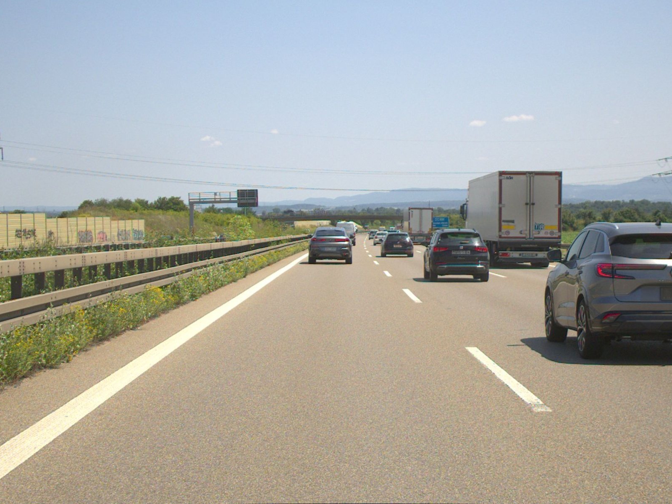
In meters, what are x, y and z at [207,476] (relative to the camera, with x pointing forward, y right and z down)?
(8.90, -0.79, 1.37)

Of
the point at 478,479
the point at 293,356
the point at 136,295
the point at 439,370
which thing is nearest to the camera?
the point at 478,479

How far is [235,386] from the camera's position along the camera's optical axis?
45.8 ft

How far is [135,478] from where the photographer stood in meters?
8.82

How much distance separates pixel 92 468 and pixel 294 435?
6.69 feet

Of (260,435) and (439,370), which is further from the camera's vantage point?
(439,370)

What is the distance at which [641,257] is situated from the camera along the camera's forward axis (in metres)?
15.3

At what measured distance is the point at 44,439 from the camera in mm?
10452

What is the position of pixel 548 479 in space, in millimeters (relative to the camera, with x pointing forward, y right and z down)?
(8938, 1319, 1401)

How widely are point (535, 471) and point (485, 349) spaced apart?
30.2ft

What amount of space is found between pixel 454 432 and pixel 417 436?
418 millimetres

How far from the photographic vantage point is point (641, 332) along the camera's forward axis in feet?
47.5

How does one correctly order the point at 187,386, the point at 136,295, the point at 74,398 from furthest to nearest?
the point at 136,295 > the point at 187,386 > the point at 74,398

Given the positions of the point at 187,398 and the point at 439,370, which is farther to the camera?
the point at 439,370

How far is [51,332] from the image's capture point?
15.8 meters

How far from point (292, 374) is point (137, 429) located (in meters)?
4.25

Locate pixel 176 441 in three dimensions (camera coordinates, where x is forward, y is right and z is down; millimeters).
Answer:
(10444, -1154, 1362)

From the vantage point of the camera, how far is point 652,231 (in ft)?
50.4

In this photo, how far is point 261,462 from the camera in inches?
376

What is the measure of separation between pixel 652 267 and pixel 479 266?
2624cm

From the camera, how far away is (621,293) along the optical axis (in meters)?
15.0

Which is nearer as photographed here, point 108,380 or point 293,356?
point 108,380

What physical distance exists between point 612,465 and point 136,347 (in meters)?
9.96
